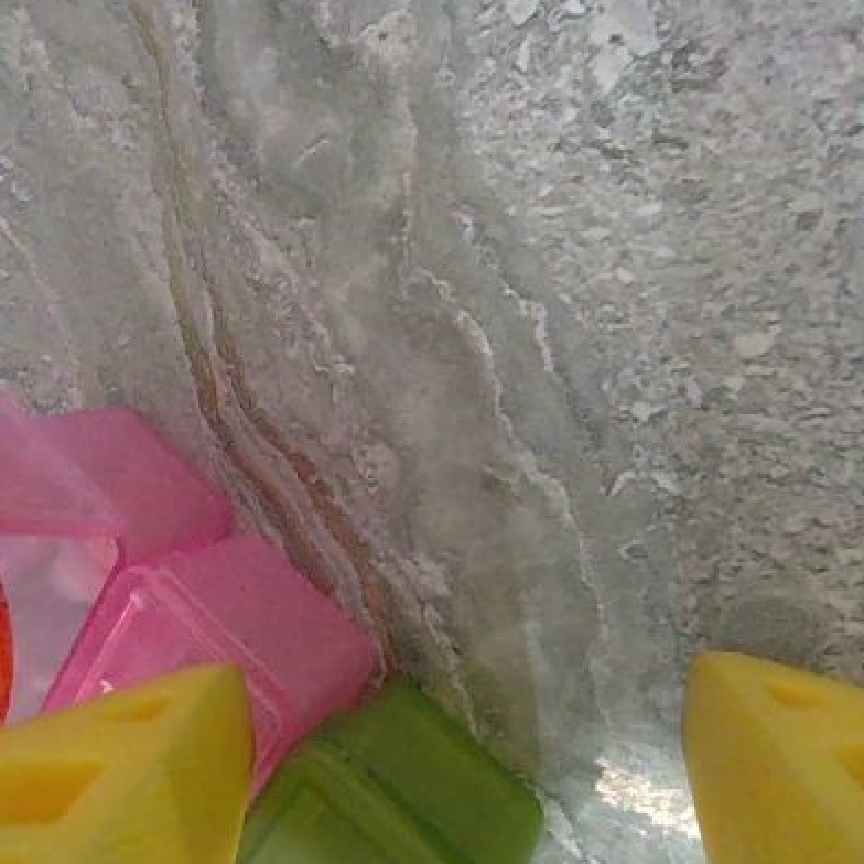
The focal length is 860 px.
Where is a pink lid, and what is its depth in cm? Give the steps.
Location: (228, 602)
Edges: (100, 597), (333, 713)
Span in pixels = √((333 - 100)² + (713 - 597)²) = 260 px
Physical span ≈ 3.0 cm
Distance from the camera = focal length · physical span / span in pixels = 860 · 3.0 / 260 = 9.9 cm
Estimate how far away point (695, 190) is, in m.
0.091
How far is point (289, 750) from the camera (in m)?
0.092
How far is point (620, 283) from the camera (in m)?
0.096
